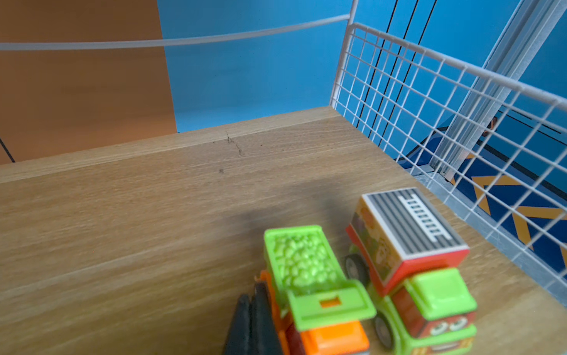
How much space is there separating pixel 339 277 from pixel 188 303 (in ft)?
0.209

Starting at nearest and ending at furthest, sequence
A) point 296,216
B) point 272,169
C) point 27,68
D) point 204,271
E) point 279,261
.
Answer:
point 279,261, point 204,271, point 296,216, point 272,169, point 27,68

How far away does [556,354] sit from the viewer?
0.116 metres

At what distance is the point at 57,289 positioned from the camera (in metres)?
0.105

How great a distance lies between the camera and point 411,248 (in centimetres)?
9.6

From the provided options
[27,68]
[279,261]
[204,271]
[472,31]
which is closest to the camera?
[279,261]

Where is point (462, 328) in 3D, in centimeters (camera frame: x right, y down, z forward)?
(6.0, 4.8, 10.0)

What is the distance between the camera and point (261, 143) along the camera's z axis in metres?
0.195

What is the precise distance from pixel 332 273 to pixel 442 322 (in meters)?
0.036

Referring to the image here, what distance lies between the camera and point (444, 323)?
0.095m

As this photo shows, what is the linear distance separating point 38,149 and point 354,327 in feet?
1.305

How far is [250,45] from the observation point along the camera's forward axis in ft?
1.068

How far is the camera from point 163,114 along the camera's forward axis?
0.333 meters

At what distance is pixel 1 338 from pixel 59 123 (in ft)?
0.925

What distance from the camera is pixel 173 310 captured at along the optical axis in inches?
4.17

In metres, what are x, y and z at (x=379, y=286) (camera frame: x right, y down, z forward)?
(0.035, 0.038, 0.107)

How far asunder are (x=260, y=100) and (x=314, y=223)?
27.5 centimetres

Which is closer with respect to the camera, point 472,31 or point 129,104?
point 129,104

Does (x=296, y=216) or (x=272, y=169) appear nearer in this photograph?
(x=296, y=216)

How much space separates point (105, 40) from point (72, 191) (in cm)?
19.5

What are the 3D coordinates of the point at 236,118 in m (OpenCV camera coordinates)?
(-0.073, -0.085, 0.384)

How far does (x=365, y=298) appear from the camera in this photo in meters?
0.086

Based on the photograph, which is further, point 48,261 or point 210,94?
point 210,94
